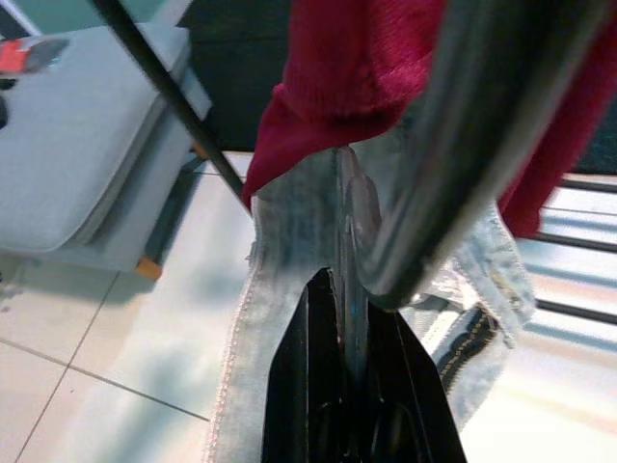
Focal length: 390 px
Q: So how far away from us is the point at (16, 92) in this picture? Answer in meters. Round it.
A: 0.81m
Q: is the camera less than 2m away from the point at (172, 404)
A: yes
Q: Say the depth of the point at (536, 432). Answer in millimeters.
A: 550mm
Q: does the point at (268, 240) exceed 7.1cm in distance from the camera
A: yes
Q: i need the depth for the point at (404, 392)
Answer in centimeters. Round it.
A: 6cm
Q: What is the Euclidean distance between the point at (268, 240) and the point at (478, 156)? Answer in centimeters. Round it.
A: 9cm
